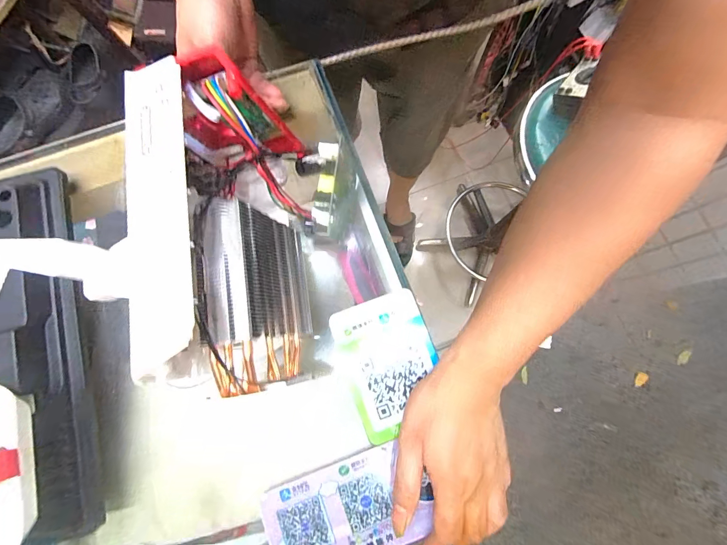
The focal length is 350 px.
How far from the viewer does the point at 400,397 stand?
13.13 inches

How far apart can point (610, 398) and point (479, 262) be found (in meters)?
0.721

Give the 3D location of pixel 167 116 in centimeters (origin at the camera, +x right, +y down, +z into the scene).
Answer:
(-12.8, -10.2, 23.0)

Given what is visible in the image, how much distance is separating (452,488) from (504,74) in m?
1.236

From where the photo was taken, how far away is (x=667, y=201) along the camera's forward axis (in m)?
0.238

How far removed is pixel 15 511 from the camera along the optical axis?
0.241m

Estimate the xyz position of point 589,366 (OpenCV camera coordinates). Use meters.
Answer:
(0.852, 0.354, 1.322)

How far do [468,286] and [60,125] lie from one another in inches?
53.23

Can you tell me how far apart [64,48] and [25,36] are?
9.2 cm

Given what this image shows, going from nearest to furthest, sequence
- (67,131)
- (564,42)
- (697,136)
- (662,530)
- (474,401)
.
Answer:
(697,136)
(474,401)
(564,42)
(67,131)
(662,530)

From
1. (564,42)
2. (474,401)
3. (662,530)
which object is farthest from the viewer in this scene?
(662,530)

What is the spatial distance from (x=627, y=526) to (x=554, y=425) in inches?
22.92

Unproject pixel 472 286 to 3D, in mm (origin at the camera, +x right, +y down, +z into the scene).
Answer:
(380, 50, 1223)

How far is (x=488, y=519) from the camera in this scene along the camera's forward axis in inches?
11.53

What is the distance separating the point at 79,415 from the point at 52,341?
0.237 feet

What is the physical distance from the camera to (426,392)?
0.299 meters

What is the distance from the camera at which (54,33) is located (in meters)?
1.006

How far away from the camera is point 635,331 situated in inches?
52.52

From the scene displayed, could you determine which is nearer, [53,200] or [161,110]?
[161,110]

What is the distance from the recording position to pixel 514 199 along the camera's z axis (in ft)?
4.363

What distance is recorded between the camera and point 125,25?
0.913 m

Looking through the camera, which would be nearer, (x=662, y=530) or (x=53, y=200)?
(x=53, y=200)

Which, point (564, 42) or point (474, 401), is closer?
point (474, 401)
